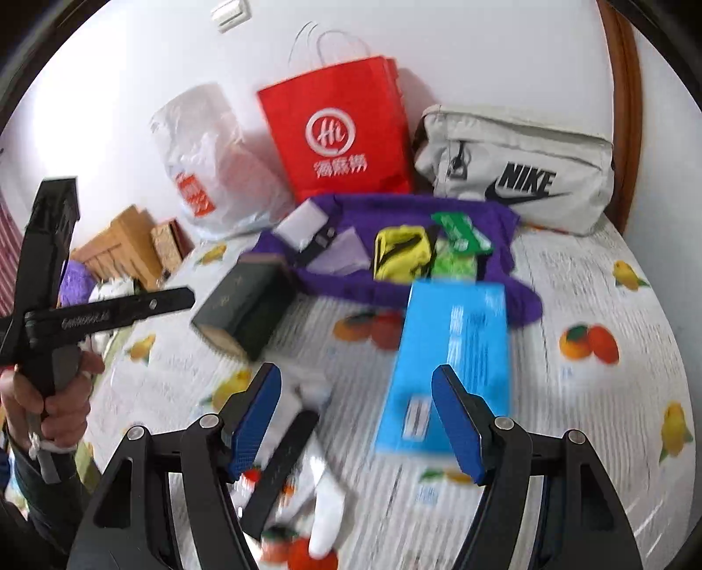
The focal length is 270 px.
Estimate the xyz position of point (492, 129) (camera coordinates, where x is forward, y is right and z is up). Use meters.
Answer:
(0.307, 0.202, 0.251)

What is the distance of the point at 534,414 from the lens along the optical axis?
181 mm

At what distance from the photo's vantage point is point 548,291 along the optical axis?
0.267m

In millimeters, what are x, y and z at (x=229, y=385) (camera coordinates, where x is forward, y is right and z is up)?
(275, -147, -100)

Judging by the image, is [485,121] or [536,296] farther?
[485,121]

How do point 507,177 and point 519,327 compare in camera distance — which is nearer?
point 519,327

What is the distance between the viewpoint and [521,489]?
0.044m

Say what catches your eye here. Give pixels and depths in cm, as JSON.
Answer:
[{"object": "yellow pouch", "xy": [399, 252], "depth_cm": 33.1}, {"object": "translucent pouch", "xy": [340, 254], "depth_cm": 38.2}, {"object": "grey Nike bag", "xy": [521, 166], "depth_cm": 30.7}, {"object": "red paper bag", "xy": [338, 131], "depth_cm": 38.5}, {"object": "white plastic bag", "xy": [210, 162], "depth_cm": 38.0}, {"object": "dark green box", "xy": [246, 302], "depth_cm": 27.3}]

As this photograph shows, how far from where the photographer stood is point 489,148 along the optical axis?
319 millimetres

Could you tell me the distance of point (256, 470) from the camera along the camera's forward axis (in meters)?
0.192

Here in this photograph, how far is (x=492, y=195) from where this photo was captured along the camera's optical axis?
0.353m

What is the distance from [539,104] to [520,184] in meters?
0.246

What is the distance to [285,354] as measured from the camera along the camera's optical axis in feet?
0.955

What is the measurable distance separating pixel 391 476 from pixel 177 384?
0.286 metres

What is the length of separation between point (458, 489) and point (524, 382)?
0.114m

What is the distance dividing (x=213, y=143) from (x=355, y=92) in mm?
255

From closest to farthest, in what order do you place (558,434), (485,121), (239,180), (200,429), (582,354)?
(200,429) < (558,434) < (582,354) < (485,121) < (239,180)

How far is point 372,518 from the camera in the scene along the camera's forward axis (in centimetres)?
15.7
